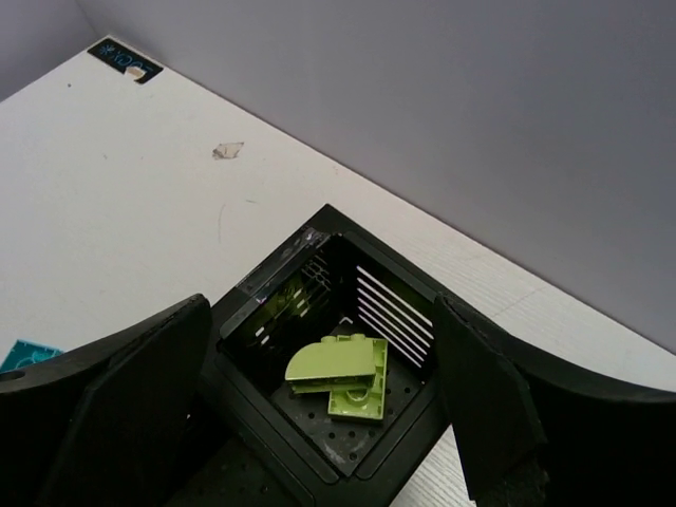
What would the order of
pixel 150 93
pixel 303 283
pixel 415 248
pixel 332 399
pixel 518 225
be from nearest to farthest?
pixel 303 283, pixel 332 399, pixel 518 225, pixel 415 248, pixel 150 93

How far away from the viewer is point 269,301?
0.611 ft

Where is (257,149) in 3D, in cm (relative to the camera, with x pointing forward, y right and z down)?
(40.6, -8.0, -10.8)

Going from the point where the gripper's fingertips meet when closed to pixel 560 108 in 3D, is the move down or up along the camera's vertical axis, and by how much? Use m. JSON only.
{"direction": "up", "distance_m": 0.098}

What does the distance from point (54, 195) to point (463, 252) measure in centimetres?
38.0

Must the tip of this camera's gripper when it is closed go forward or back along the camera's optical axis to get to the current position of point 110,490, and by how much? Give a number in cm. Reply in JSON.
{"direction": "back", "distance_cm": 6.4}

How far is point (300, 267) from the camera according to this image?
192mm

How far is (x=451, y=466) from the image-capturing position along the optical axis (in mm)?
262

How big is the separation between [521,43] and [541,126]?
0.048 metres

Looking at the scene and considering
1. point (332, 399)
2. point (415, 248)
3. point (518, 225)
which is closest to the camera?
point (332, 399)

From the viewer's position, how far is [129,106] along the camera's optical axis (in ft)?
1.468

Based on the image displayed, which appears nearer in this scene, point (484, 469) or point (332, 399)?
point (484, 469)

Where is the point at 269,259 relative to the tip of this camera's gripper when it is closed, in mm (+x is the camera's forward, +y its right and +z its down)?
(43, -26, -17)

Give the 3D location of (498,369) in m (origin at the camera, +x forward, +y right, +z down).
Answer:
(0.090, 0.035, 0.024)

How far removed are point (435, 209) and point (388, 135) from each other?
7.4 centimetres

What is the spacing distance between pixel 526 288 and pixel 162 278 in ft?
0.956

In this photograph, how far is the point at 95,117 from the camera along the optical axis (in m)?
0.441

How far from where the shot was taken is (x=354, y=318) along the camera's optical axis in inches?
10.73

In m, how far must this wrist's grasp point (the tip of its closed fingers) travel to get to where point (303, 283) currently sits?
0.055

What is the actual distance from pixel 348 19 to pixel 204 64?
22.0 centimetres

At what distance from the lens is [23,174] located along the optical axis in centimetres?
40.5

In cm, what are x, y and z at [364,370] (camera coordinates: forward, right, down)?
(21.4, 1.4, 5.7)

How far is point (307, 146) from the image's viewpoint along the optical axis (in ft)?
1.330

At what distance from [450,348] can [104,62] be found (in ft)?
1.790

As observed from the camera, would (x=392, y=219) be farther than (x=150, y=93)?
No

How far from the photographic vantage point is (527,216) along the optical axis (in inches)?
11.45

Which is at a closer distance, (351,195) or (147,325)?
(147,325)
